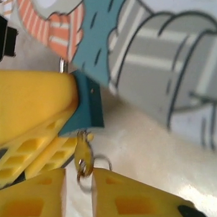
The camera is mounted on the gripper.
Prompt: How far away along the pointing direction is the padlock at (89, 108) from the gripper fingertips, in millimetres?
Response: Approximately 17 millimetres

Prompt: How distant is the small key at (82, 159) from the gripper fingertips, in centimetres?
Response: Approximately 0.9 centimetres

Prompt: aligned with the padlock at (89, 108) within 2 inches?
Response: Yes

